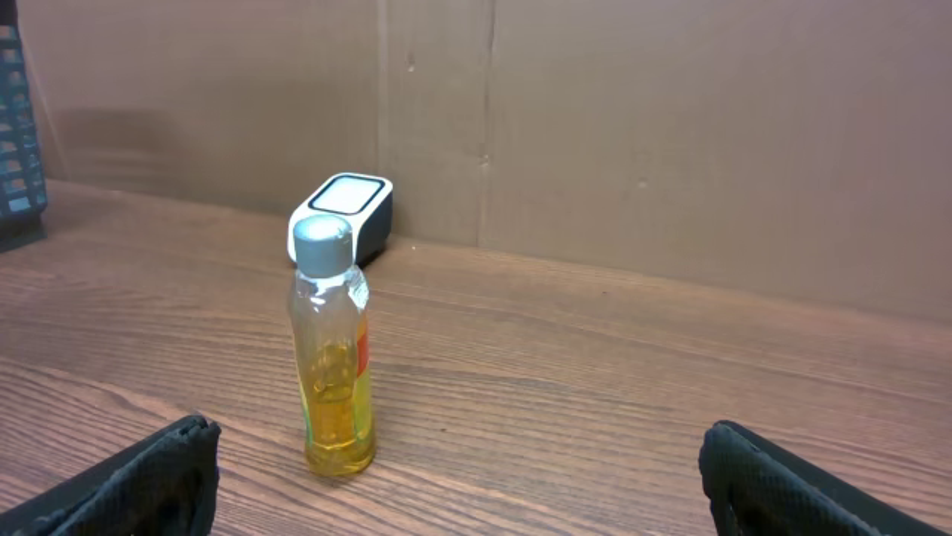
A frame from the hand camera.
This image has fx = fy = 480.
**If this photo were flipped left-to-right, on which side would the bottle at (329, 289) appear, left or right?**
right

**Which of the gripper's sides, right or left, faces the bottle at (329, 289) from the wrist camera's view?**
left

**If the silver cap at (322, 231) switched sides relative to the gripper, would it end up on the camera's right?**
yes

